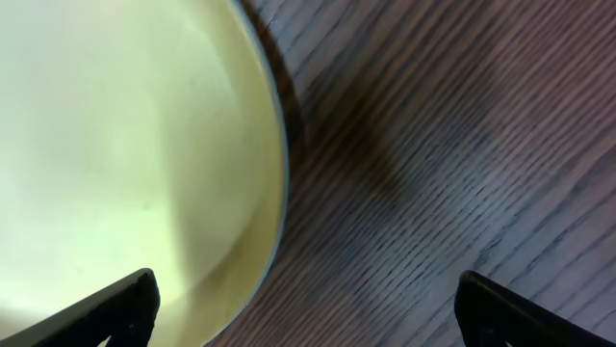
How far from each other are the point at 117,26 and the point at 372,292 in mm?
142

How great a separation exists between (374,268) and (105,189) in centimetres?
11.5

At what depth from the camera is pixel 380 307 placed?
0.14 metres

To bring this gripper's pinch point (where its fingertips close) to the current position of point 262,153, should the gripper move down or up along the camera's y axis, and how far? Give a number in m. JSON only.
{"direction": "up", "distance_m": 0.042}

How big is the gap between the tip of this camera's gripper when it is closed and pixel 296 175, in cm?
4.3

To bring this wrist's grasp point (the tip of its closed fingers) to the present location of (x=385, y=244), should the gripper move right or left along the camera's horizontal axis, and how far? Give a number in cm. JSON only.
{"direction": "right", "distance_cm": 3.3}

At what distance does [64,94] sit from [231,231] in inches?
3.22

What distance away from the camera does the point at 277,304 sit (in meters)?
0.14

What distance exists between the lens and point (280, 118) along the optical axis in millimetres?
110

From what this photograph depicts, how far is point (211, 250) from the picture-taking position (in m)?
0.13

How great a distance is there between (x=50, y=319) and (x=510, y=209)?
0.468 feet

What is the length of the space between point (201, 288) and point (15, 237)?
0.08 m

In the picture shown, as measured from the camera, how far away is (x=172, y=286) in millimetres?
135

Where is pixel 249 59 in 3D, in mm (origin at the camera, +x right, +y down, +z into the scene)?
(-19, -38, 106)

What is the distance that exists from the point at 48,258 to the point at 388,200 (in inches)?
5.86

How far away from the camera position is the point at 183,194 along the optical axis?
12.4 cm

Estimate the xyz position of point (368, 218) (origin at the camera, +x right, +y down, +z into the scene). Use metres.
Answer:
(0.025, 0.018, 0.124)

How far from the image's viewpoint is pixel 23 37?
0.11 meters

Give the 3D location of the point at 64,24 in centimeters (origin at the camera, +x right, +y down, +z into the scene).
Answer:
(-8.6, -5.2, 11.0)

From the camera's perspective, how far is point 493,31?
10.3 cm

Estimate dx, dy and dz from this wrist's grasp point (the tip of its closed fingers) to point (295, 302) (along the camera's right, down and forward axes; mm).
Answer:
(-4, 23, 44)

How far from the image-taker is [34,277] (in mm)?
139
